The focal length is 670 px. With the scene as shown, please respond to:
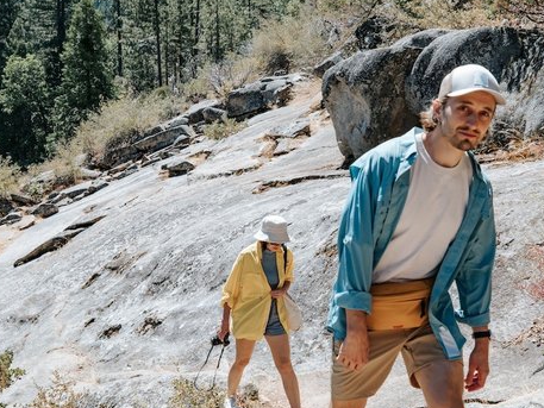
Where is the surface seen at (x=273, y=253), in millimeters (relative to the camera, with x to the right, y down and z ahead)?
(10, 360, 4806)

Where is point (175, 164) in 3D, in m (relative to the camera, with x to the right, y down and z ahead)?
(-2.20, -0.90, 15.46)

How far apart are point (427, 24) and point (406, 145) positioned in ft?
36.4

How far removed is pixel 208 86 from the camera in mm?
25757

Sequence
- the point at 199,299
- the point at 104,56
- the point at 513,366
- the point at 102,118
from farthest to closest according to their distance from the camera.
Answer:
the point at 104,56 > the point at 102,118 > the point at 199,299 > the point at 513,366

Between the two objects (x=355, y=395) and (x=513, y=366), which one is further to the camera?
(x=513, y=366)

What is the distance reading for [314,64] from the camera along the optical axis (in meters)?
21.5

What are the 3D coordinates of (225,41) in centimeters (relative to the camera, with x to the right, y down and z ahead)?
(-314, -1109, 4598)

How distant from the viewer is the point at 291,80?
20.6 meters

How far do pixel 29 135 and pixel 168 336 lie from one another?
35.9 m

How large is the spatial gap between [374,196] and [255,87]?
18.6m

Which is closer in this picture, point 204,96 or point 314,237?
point 314,237

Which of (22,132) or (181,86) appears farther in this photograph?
(22,132)

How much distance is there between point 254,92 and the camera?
67.0 ft

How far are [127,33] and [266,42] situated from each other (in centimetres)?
2578

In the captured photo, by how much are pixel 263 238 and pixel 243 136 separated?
12.1 m

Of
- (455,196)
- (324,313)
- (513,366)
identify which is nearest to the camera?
(455,196)

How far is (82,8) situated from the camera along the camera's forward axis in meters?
36.3

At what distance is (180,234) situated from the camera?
9223 millimetres

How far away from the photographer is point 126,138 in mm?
23315

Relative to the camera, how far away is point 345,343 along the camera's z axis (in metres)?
2.52

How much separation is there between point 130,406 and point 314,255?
239cm

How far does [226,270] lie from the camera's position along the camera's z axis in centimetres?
769
